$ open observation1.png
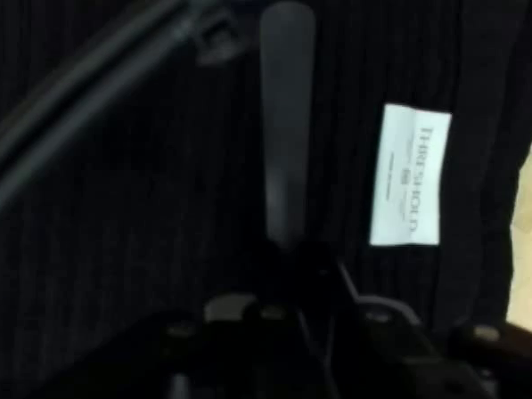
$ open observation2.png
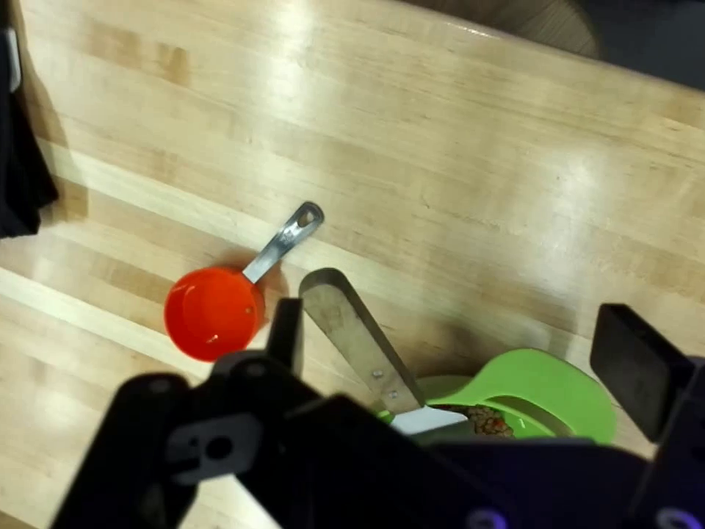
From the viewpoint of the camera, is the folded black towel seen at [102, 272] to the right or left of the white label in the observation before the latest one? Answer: left
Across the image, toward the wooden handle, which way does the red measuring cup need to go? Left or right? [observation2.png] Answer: right
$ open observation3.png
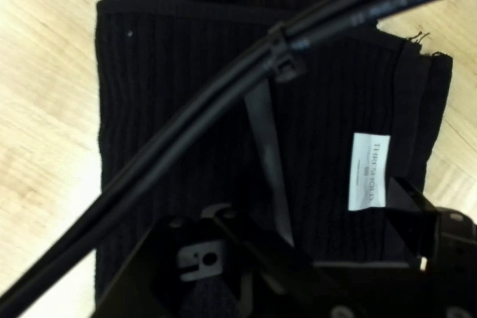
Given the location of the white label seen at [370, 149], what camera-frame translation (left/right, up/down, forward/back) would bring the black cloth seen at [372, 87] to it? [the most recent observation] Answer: left: 0.0cm, down: 3.2cm, forward: 0.1cm
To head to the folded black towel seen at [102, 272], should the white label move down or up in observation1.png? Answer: down
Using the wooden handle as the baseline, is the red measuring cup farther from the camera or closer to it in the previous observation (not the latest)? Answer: farther
